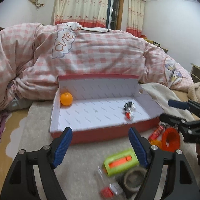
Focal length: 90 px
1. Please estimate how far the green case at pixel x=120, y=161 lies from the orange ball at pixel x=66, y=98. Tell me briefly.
Estimated: 21.7 cm.
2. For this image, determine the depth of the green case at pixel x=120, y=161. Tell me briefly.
14.3 cm or so.
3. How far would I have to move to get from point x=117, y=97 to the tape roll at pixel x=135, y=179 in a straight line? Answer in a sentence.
The distance is about 27.2 cm.
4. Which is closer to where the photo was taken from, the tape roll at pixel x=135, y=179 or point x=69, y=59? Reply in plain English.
The tape roll at pixel x=135, y=179, by the look of it.
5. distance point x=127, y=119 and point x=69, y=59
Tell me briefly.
Best guess: 24.5 cm.
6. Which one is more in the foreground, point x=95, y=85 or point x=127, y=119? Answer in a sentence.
That's point x=127, y=119.
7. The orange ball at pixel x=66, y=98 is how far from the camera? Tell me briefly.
About 26.4 cm from the camera.
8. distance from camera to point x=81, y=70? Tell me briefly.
Approximately 27.1 cm.
